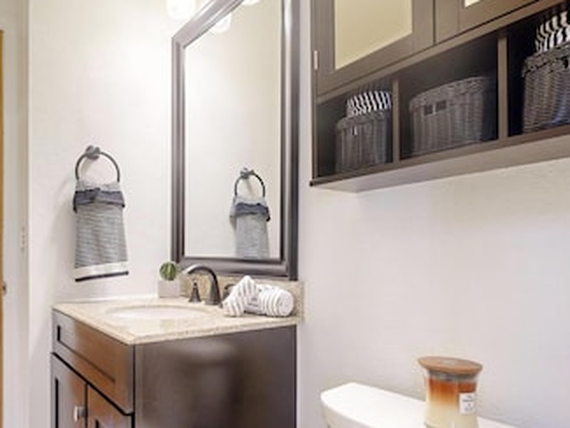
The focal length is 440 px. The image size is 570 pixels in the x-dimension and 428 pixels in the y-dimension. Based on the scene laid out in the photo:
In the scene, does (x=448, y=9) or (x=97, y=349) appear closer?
(x=448, y=9)

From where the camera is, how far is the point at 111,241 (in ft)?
5.19

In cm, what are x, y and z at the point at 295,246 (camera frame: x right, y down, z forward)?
(2, 10, 138)

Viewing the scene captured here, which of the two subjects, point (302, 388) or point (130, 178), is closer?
point (302, 388)

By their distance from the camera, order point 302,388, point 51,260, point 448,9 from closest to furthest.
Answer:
point 448,9
point 302,388
point 51,260

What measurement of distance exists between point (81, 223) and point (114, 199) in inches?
6.2

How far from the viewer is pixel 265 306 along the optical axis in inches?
51.4

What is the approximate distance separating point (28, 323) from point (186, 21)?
139cm

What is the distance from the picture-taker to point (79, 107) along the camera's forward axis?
1.67 m

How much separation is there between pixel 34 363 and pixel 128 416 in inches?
30.3

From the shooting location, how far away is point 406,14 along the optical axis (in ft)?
3.35

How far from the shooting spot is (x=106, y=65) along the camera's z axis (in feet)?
5.76

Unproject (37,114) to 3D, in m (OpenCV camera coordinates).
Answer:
(-0.94, -0.38, 1.56)

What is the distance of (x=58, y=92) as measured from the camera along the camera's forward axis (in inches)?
63.9

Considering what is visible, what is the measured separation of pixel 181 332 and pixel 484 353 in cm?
67

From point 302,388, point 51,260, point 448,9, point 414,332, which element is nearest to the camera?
point 448,9

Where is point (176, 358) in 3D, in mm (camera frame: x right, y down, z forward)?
(-274, 364, 1044)

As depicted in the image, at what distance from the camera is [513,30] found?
870 mm

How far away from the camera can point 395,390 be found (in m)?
1.08

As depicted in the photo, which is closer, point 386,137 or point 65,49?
point 386,137

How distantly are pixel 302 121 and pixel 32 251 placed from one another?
42.6 inches

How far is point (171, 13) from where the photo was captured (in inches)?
68.2

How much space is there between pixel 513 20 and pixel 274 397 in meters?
1.01
